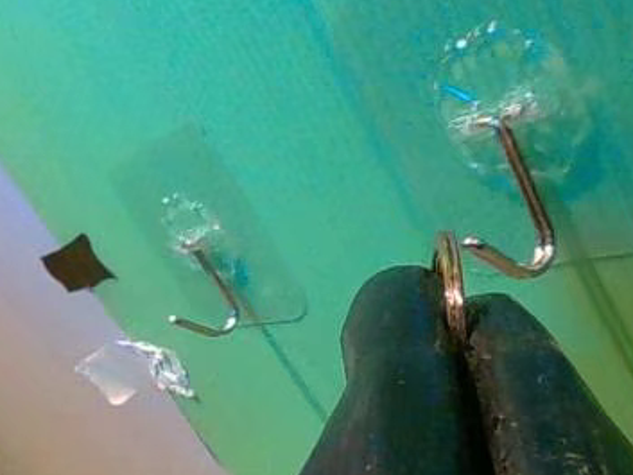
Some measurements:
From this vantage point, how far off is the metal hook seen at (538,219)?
Approx. 12.1 centimetres

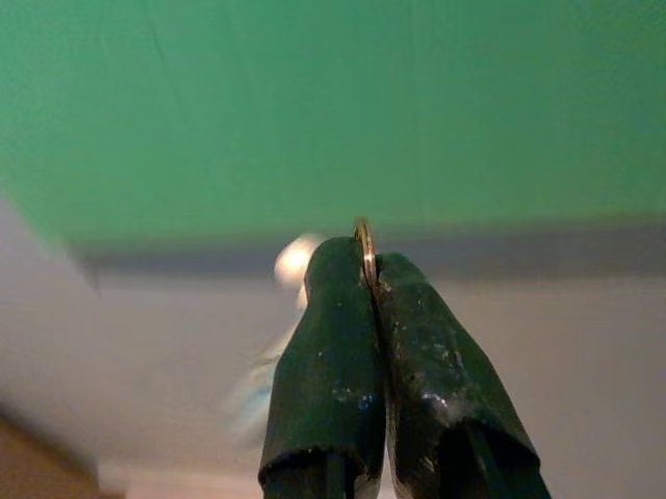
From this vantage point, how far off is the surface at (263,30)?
Approx. 21.7 centimetres

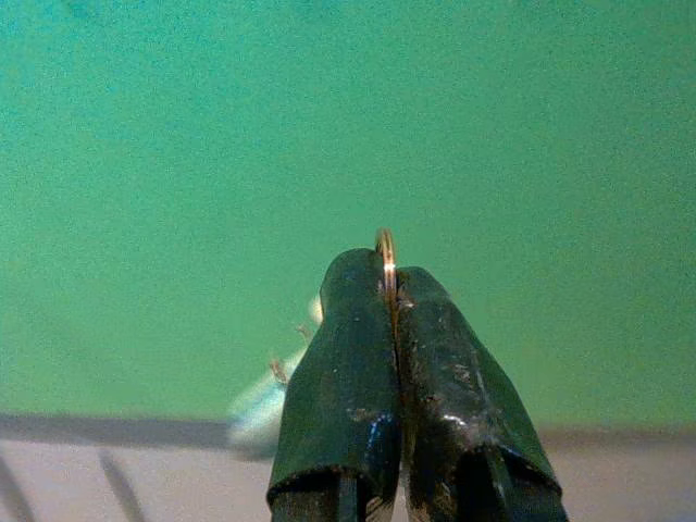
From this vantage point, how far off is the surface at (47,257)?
Approx. 25.4 centimetres

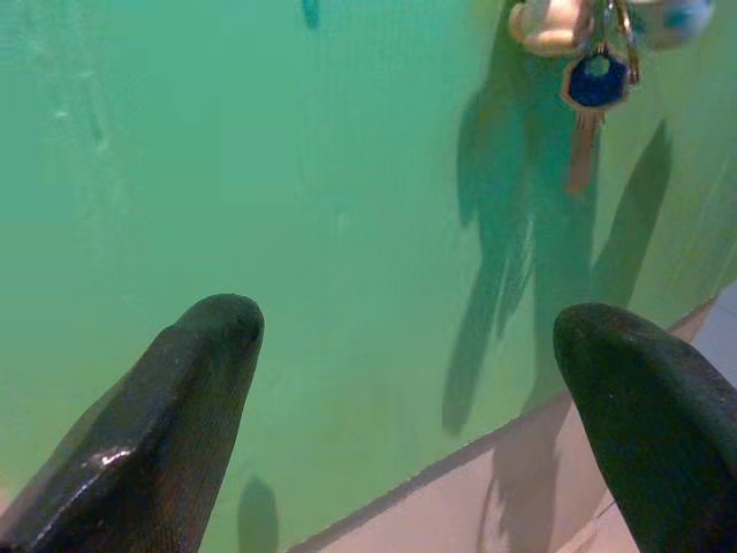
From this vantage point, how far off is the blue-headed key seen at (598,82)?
Approx. 15.9 centimetres

